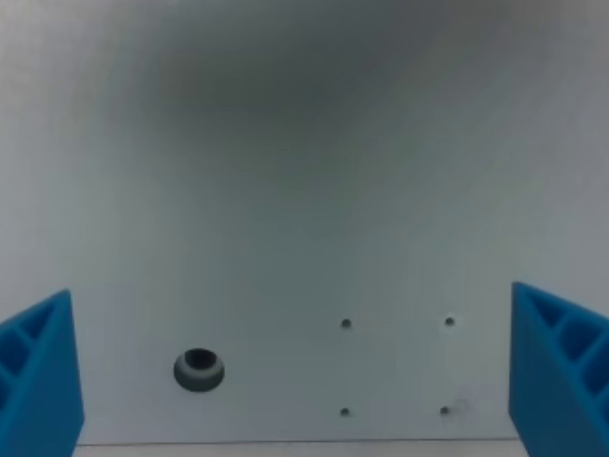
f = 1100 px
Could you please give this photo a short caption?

Bare grey surface between blue gripper fingers

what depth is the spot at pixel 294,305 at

Roughly 15.2 inches.

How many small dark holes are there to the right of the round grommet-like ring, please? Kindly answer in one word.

Four

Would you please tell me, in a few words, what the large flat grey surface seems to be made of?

Metal

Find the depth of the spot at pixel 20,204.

The spot at pixel 20,204 sits about 14.4 inches away.

